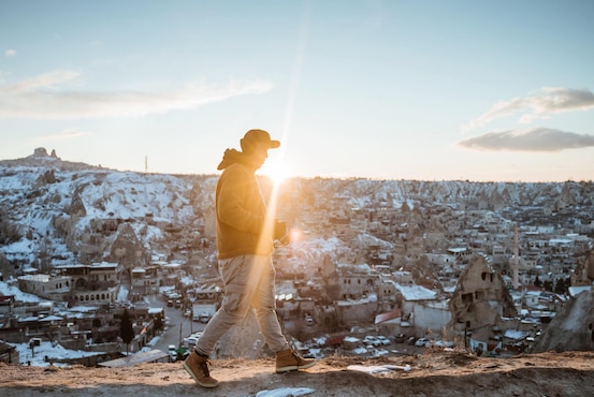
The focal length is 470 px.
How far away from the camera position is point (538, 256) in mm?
47621

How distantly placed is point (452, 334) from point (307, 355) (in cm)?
480

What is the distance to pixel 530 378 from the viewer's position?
9.02 ft

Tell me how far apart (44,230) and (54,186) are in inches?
728

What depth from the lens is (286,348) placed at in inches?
111

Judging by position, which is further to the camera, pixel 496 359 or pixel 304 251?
pixel 304 251

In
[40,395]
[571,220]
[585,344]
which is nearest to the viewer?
[40,395]

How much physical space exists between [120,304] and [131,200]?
157 feet

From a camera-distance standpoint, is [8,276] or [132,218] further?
[132,218]

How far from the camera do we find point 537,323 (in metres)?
14.3

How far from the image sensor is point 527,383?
8.83 feet

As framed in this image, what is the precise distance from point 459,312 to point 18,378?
1003 centimetres

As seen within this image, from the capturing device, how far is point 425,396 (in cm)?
254

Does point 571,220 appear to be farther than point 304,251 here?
Yes

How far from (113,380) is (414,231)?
61218 mm

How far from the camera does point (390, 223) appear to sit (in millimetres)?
69694

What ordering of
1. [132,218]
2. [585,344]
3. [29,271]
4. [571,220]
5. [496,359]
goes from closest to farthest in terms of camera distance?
[496,359]
[585,344]
[29,271]
[132,218]
[571,220]

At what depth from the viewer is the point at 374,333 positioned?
20.4m

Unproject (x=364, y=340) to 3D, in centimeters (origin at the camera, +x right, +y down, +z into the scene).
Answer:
(266, 561, 1867)

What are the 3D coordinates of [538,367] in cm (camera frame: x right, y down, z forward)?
(147, 103, 290)

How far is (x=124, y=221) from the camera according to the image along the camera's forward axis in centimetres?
5330

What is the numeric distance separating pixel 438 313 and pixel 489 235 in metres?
43.3

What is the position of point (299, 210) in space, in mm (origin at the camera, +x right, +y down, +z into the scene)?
(337, 2064, 78626)
